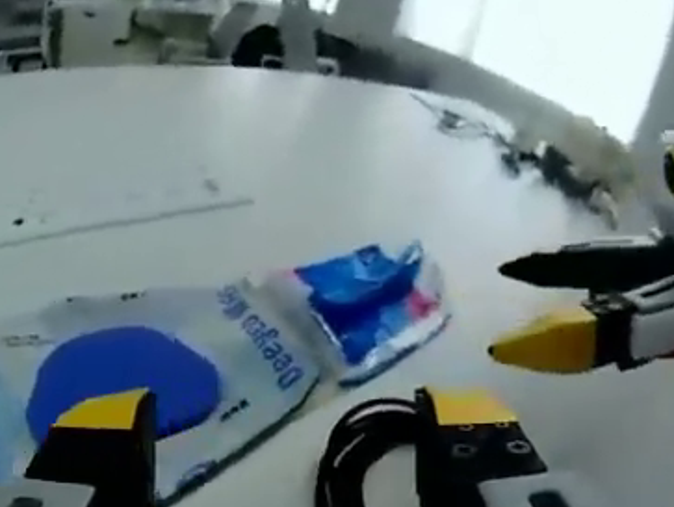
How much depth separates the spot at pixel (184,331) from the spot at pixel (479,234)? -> 27.5 cm
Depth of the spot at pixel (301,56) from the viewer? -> 165.3 cm
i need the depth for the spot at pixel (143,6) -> 233.5 cm
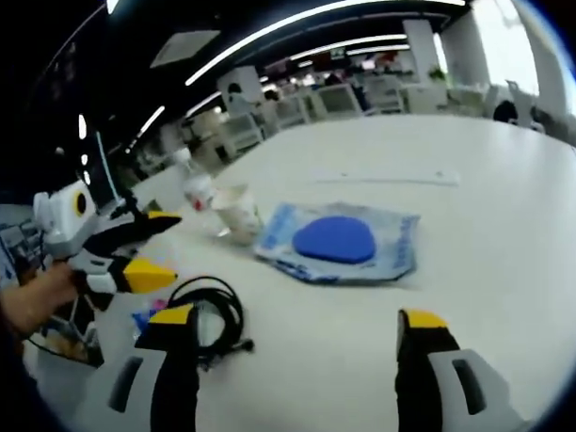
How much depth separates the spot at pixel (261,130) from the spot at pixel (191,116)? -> 169.2 cm
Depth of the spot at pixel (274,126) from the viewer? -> 276.2 cm
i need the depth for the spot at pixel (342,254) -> 22.4 cm
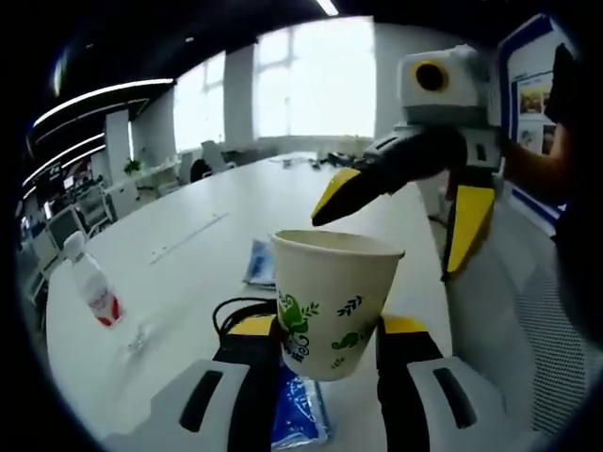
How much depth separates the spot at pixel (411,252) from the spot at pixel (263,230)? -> 8.5 cm
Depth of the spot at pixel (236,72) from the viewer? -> 219.4 cm
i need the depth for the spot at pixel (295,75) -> 204.5 cm
